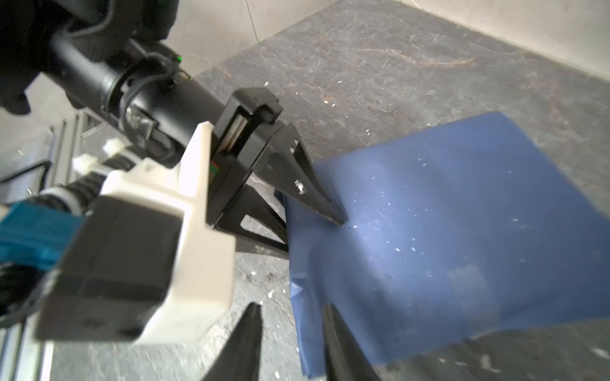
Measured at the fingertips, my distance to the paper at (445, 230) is 116mm.
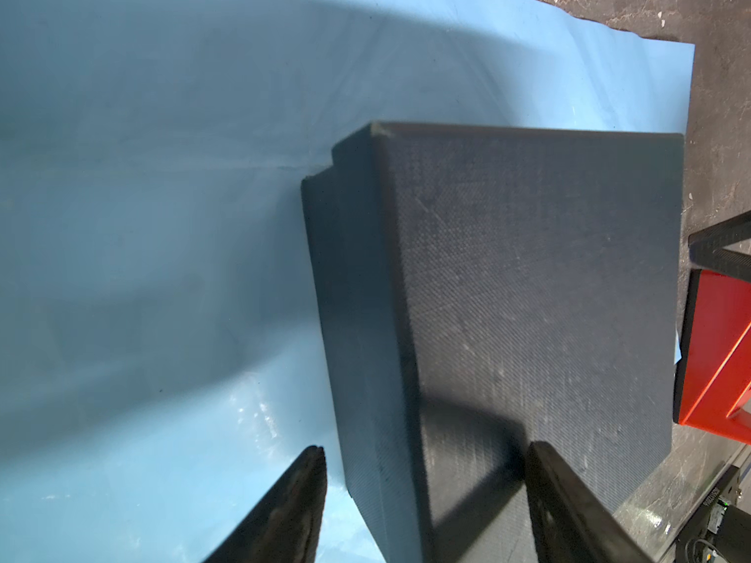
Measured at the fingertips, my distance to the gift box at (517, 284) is 56mm.
